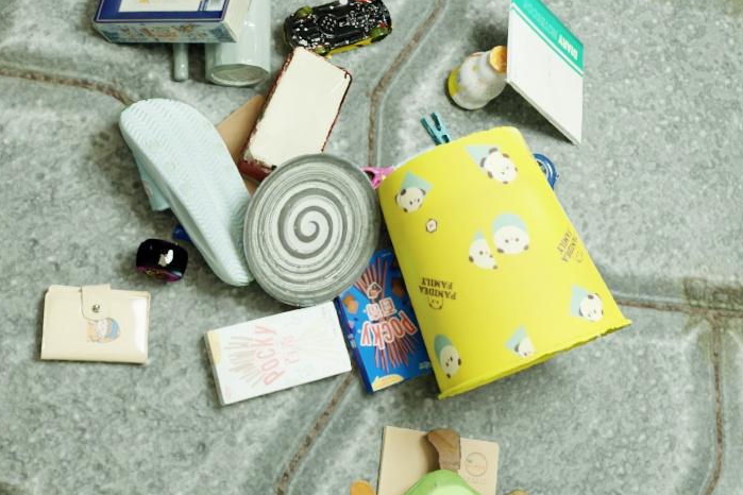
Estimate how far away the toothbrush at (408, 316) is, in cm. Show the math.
Opposite edges: (397, 264), (412, 377)
Physical size across the line of sight ≈ 13.9 cm
Apparent size = √((412 - 397)² + (377 - 264)²) = 114 px
Focal length ≈ 980 px
Distance from the camera = focal length · physical size / apparent size = 980 · 13.9 / 114 = 119.5 cm
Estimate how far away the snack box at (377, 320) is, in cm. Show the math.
Opposite edges: (376, 251), (417, 376)
Physical size across the line of sight ≈ 15.7 cm
Apparent size = √((417 - 376)² + (376 - 251)²) = 132 px
Distance from the camera = focal length · physical size / apparent size = 980 · 15.7 / 132 = 116.6 cm
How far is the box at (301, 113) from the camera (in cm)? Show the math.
Opposite edges: (316, 53), (259, 181)
Physical size across the line of sight ≈ 16.6 cm
Apparent size = √((316 - 259)² + (181 - 53)²) = 140 px
Distance from the camera = focal length · physical size / apparent size = 980 · 16.6 / 140 = 116.2 cm
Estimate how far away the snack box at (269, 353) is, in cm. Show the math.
Opposite edges: (212, 369), (344, 336)
Physical size across the line of sight ≈ 15.7 cm
Apparent size = √((344 - 212)² + (369 - 336)²) = 136 px
Distance from the camera = focal length · physical size / apparent size = 980 · 15.7 / 136 = 113.1 cm
